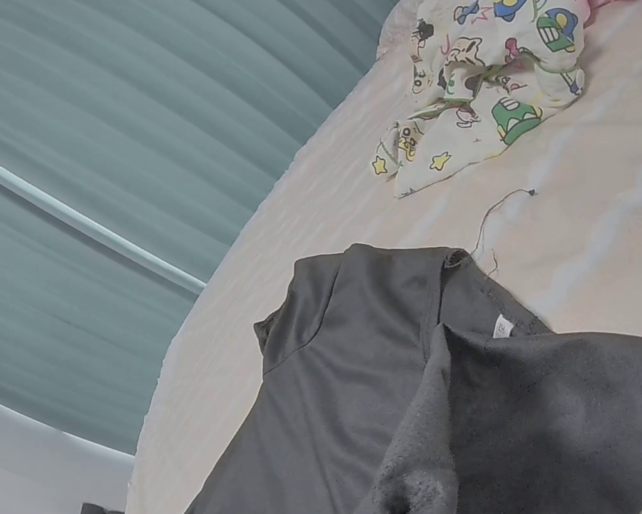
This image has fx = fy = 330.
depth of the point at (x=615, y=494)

7.1 cm

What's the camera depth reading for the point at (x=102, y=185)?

147.4 cm

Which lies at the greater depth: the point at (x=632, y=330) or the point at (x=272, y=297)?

the point at (x=272, y=297)

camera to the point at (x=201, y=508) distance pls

34.0 cm

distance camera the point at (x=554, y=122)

23.3 cm

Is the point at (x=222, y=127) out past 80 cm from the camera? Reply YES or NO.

YES

